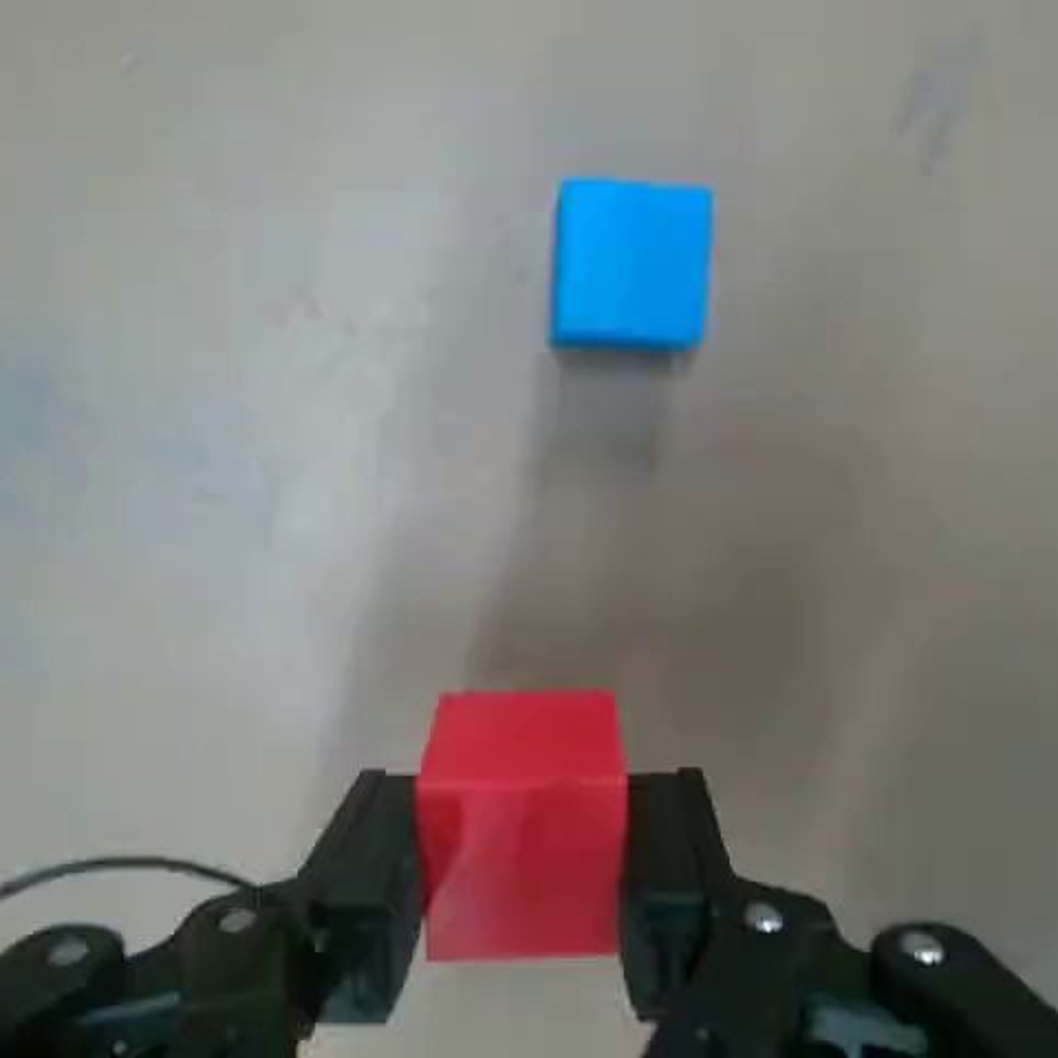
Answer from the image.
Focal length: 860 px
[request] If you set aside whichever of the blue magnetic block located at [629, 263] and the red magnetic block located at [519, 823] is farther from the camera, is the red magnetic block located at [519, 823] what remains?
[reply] Yes
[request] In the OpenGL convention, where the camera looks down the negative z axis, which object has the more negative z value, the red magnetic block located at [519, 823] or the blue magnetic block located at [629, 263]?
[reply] The blue magnetic block
